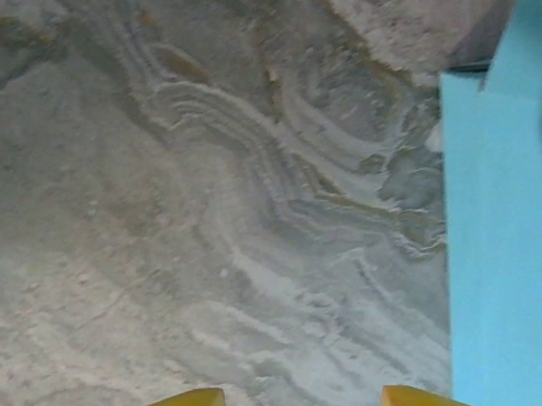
Depth of the spot at pixel (271, 42) from the viewer? I need it in millimeters.
138 millimeters.
Depth of the spot at pixel (122, 43) from the viewer? I need it in millimeters.
123 millimeters.
Depth of the spot at pixel (200, 323) from the viewer? I need it in millimeters.
148 millimeters.
Depth of the spot at pixel (48, 368) from the viewer? I need it in millimeters.
132 millimeters.
